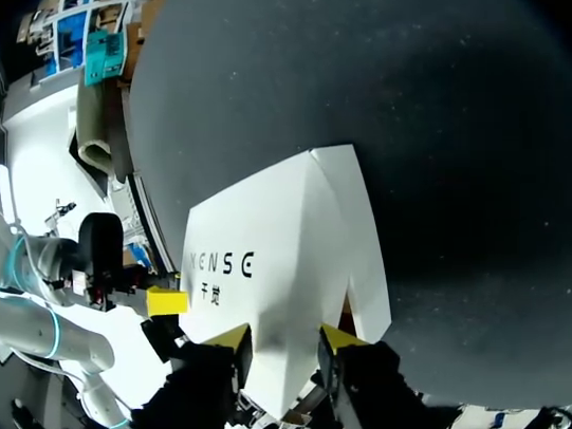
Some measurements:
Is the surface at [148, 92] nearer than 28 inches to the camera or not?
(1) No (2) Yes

(2)

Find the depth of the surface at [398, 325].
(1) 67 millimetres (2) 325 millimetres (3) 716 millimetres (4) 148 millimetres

(4)

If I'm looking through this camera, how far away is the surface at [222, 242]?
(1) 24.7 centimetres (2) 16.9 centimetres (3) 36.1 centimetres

(2)

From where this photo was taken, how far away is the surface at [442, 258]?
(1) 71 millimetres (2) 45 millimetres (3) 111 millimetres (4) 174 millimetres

(3)

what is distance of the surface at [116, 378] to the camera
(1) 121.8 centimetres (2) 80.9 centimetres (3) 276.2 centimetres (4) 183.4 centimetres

(4)

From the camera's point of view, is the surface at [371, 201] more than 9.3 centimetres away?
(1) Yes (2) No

(1)

